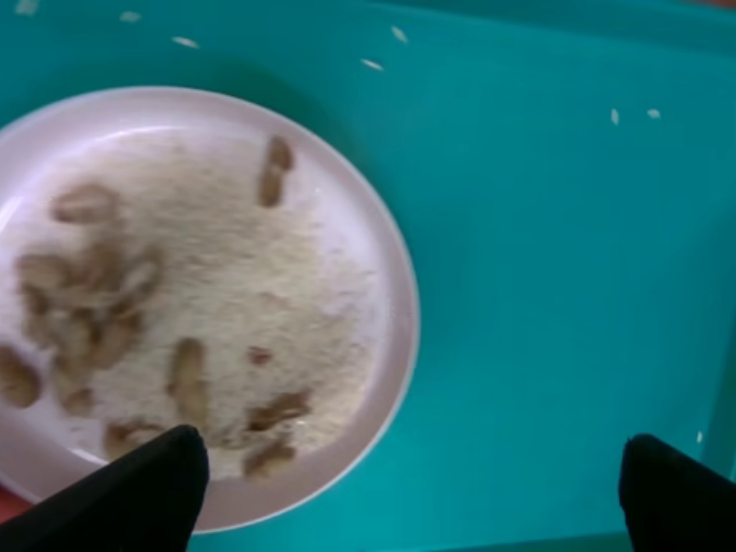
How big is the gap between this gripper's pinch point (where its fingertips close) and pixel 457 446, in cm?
17.7

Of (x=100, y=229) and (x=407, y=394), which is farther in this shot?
(x=407, y=394)

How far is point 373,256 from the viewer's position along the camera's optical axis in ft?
0.724

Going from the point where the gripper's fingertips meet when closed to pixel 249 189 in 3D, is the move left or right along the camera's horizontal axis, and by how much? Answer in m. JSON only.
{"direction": "left", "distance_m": 0.056}

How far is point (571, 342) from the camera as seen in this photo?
0.252 m

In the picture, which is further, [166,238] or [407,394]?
[407,394]

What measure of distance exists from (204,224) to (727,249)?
263 mm

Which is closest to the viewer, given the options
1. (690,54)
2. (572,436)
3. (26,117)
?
(26,117)

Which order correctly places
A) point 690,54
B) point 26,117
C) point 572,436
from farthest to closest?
point 572,436 > point 690,54 > point 26,117

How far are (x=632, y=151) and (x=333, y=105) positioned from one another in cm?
14.4

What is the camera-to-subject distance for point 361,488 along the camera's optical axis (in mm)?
257

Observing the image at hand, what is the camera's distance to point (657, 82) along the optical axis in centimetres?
22.4

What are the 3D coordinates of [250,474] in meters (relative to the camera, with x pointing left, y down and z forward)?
(0.053, 0.092, 0.235)

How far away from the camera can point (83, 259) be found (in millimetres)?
202

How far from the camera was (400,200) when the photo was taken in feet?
0.729

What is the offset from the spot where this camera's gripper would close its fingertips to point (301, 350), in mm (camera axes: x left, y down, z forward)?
(37, -1, 130)

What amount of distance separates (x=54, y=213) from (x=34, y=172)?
16 mm

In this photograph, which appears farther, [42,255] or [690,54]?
[690,54]

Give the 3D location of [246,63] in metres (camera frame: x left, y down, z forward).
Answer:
(0.047, -0.084, 0.201)

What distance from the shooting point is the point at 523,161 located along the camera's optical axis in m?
0.225

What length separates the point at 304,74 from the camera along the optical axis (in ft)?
0.673

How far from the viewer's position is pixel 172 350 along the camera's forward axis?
8.37 inches

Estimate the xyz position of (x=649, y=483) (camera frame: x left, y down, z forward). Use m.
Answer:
(-0.048, 0.036, 0.081)

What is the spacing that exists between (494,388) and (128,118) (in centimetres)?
20.2

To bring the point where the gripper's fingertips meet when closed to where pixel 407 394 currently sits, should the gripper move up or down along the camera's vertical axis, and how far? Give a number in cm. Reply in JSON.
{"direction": "down", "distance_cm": 2.5}

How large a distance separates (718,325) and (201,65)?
29.1 cm

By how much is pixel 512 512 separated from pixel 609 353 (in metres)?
0.106
